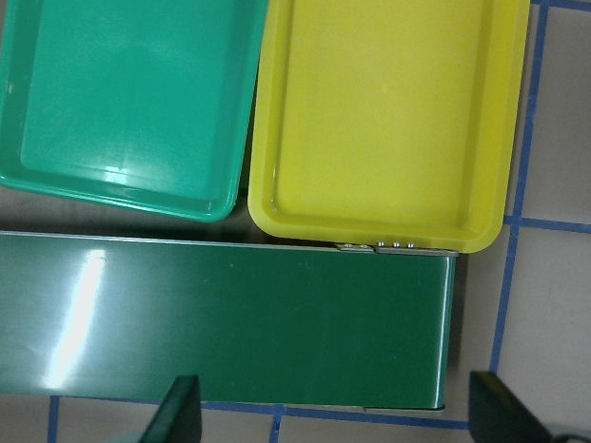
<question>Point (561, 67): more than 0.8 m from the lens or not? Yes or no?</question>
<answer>No</answer>
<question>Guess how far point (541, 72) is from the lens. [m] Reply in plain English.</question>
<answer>Point (541, 72) appears at a camera distance of 0.47 m.</answer>
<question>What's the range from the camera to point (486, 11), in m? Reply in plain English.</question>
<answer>From the lens, point (486, 11) is about 0.46 m away.</answer>
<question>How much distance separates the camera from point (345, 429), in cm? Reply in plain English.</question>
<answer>The camera is separated from point (345, 429) by 50 cm.</answer>
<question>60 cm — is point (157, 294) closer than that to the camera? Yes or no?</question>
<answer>Yes</answer>
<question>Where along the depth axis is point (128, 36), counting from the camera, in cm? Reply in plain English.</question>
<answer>The depth of point (128, 36) is 46 cm.</answer>
